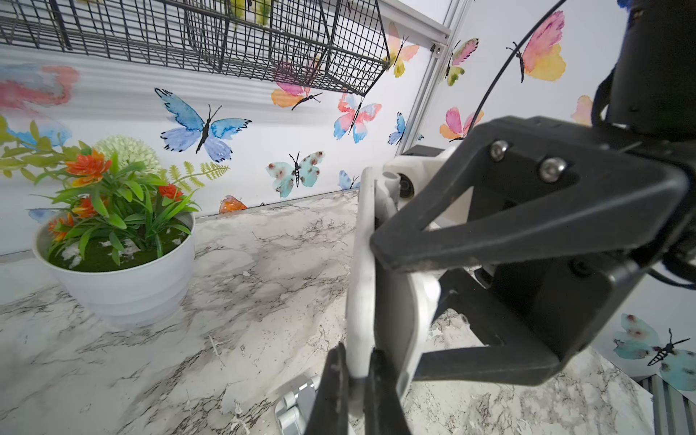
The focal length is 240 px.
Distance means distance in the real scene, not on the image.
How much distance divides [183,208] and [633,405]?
78.0cm

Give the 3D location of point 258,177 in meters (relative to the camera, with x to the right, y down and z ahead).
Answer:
(-0.200, -0.089, 0.528)

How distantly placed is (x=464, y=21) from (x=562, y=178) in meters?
0.733

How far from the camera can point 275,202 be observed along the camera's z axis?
1.940ft

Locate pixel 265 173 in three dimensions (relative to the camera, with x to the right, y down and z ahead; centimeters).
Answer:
(-18.7, -9.8, 53.3)

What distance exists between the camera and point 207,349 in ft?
0.990

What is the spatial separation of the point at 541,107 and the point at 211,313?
2.385 feet

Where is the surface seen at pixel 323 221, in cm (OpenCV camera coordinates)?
(-6.4, -0.1, 56.1)

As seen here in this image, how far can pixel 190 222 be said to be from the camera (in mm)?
290

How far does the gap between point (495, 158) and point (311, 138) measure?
524mm

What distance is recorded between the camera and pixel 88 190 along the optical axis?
0.198 metres

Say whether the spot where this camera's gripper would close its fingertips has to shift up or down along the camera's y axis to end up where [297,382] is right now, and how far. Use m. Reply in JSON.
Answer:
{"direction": "down", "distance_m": 0.137}

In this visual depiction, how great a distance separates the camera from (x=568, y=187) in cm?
6.5

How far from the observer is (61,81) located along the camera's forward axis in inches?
11.39

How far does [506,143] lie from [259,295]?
37.7 cm

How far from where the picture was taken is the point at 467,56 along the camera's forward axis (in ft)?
2.009

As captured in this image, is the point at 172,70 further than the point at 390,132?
No

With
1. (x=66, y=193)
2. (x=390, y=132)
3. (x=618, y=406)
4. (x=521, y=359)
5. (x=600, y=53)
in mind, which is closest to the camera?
(x=521, y=359)

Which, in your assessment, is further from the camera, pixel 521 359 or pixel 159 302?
pixel 159 302

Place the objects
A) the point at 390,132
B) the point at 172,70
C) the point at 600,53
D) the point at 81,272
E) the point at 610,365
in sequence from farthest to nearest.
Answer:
the point at 390,132 > the point at 610,365 > the point at 600,53 > the point at 172,70 > the point at 81,272

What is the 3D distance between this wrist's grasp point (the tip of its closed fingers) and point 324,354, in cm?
27.5

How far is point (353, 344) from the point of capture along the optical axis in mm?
77

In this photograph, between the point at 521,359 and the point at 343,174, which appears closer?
the point at 521,359

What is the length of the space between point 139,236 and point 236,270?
161 millimetres

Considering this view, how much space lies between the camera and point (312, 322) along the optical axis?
0.369 metres

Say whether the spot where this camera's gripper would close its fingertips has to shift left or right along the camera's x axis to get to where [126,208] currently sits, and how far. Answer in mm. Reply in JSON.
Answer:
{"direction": "left", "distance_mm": 214}

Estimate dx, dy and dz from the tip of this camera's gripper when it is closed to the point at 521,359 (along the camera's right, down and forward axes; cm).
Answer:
(6.8, 0.1, 0.3)
